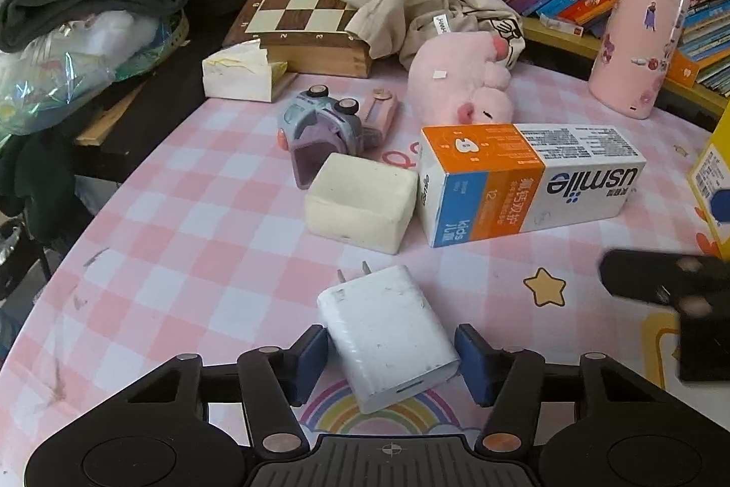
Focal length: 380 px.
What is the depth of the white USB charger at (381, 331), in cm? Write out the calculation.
True size ≈ 4.1 cm
Edge pixels: (337, 350), (432, 310)
Size in pixels = √((432 − 337)² + (350 − 310)²) = 103 px
Distance = focal length × true size / size in pixels = 380 × 4.1 / 103 = 15.1 cm
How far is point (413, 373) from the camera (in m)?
0.134
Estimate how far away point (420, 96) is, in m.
0.240
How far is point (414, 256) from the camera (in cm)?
20.3
